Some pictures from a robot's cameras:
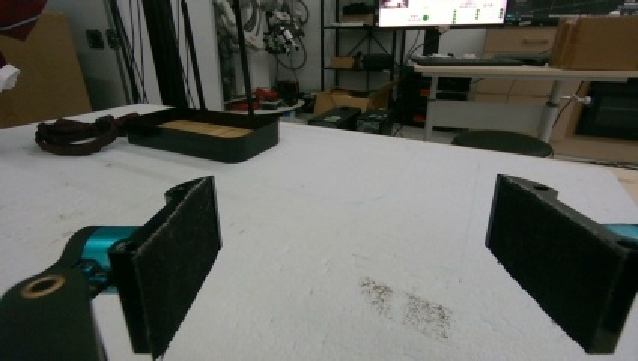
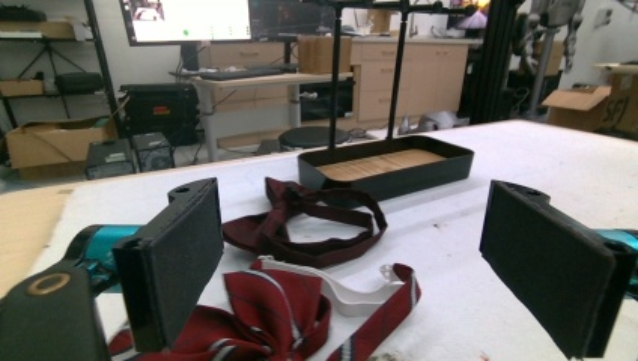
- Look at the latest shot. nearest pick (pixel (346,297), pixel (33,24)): pixel (346,297)
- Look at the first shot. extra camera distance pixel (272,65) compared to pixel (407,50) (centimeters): 48.9
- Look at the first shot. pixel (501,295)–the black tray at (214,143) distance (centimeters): 30.5
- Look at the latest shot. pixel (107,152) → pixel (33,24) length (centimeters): 159.9
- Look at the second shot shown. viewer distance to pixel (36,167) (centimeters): 200.9
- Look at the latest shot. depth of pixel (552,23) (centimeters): 292.0
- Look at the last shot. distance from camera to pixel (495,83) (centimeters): 147.4
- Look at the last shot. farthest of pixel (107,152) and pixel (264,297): pixel (107,152)
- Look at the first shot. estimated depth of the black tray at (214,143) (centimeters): 36.6
